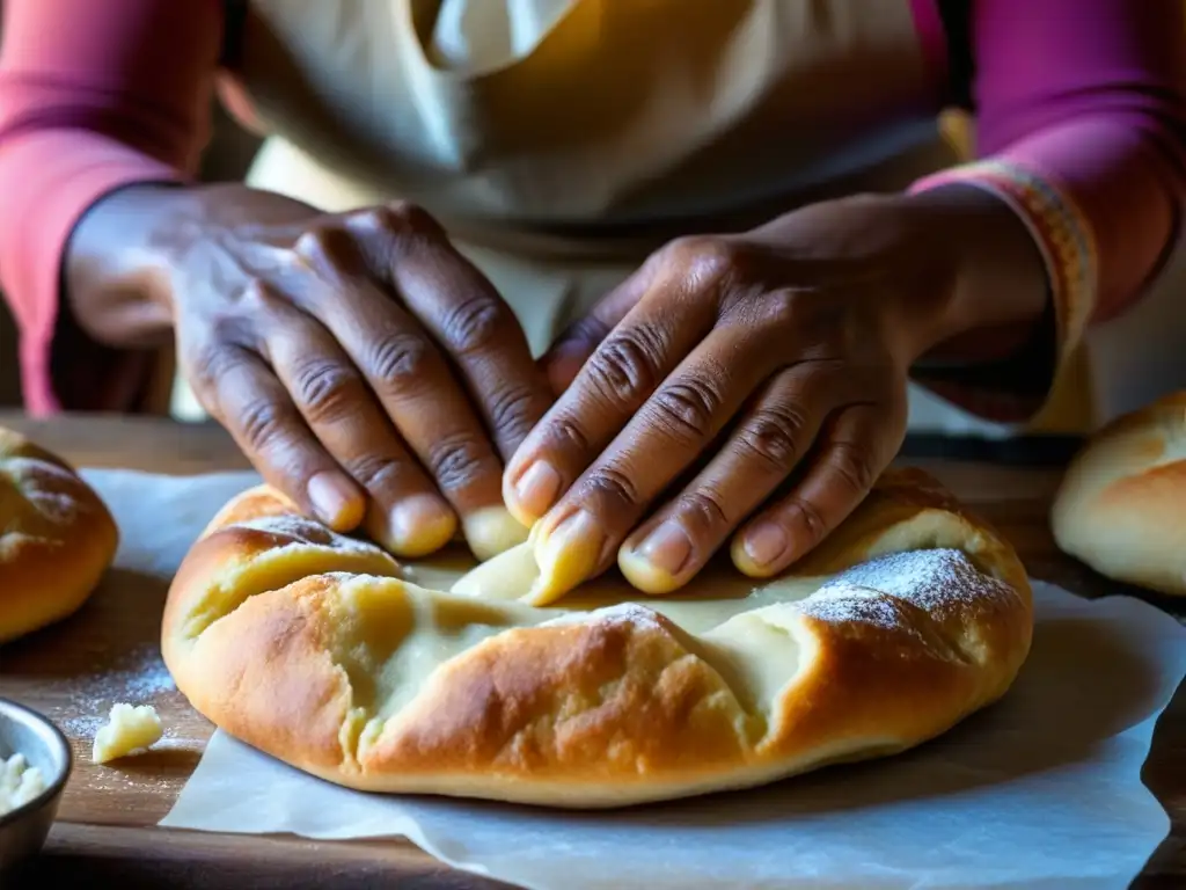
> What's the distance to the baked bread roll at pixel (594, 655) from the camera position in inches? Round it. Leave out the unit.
22
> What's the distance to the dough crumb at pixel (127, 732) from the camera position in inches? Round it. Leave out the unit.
23
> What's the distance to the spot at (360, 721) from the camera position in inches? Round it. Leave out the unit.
22
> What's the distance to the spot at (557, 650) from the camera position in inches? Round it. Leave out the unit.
22
